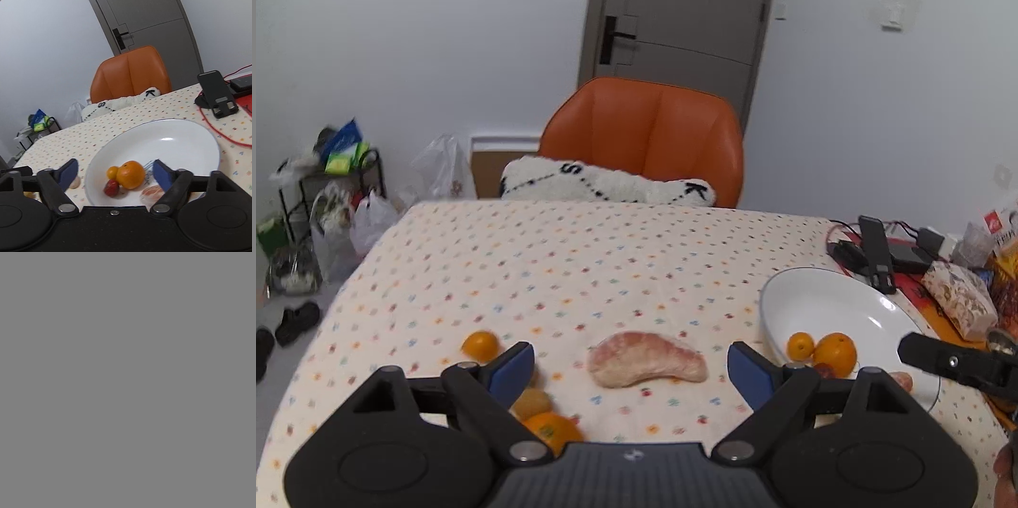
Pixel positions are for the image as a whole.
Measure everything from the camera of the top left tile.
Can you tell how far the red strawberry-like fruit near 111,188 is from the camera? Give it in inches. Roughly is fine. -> About 8 inches.
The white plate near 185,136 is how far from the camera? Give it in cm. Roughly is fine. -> About 26 centimeters.
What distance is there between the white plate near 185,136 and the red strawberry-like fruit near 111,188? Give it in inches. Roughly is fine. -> About 6 inches.
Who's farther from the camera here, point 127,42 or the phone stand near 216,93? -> Point 127,42.
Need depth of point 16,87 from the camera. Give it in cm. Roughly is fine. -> About 173 centimeters.
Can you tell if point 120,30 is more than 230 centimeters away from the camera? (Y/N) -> N.
